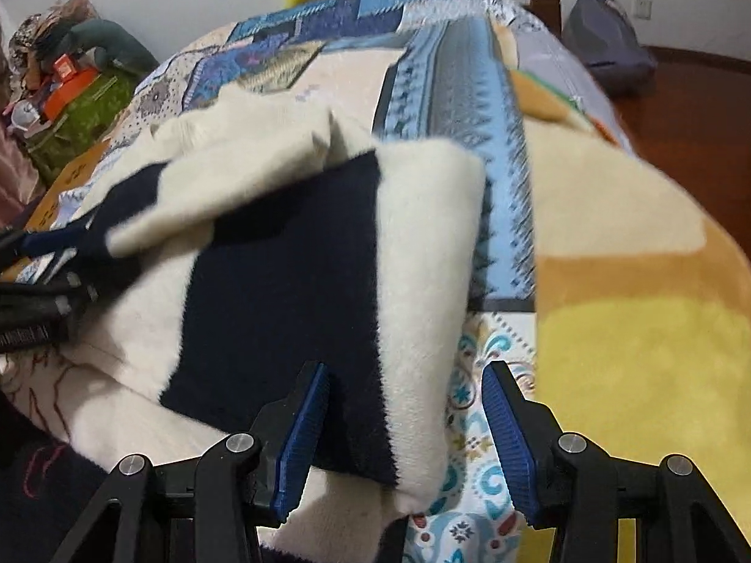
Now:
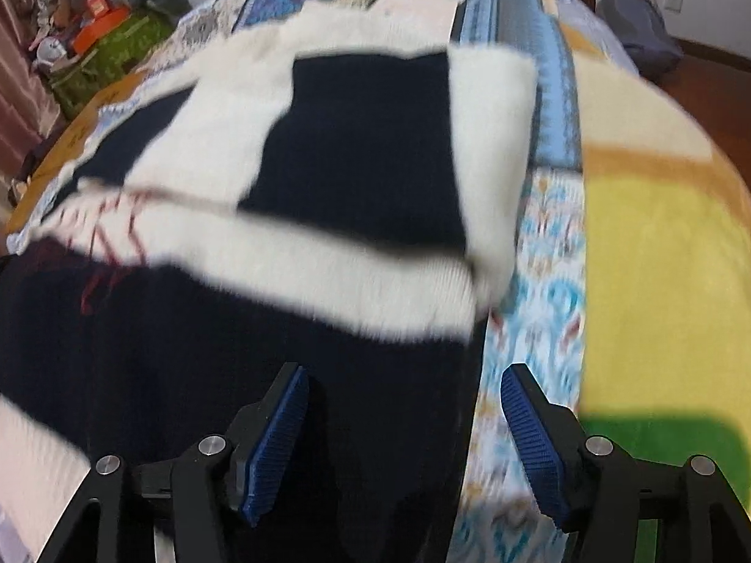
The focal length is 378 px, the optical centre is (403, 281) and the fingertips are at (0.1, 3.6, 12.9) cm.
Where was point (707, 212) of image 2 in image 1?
[697, 322]
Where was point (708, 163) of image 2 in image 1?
[699, 250]
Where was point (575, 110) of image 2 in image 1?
[526, 210]
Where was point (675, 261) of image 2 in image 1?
[649, 409]
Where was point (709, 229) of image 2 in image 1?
[698, 347]
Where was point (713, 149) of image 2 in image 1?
[705, 224]
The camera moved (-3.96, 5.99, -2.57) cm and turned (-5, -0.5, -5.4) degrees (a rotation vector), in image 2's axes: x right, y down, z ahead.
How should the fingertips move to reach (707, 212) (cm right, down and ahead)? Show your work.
In image 1: (697, 322)
Lens distortion: too large to triangulate
Depth by eye ≈ 16.1 cm
Right of the camera ≈ 17.5 cm
Down from the camera ≈ -4.0 cm
From the fingertips = (right, down, depth) − fingertips = (17.5, -4.0, 16.1) − (0.1, 3.6, 12.9) = (17.4, -7.6, 3.2) cm
Would closing now pinch that exact spot? no
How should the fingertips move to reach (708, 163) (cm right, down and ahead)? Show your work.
In image 1: (699, 250)
Lens distortion: too large to triangulate
Depth by eye ≈ 17.4 cm
Right of the camera ≈ 19.6 cm
Down from the camera ≈ -7.5 cm
From the fingertips = (right, down, depth) − fingertips = (19.6, -7.5, 17.4) − (0.1, 3.6, 12.9) = (19.5, -11.1, 4.5) cm
Would closing now pinch that exact spot? no
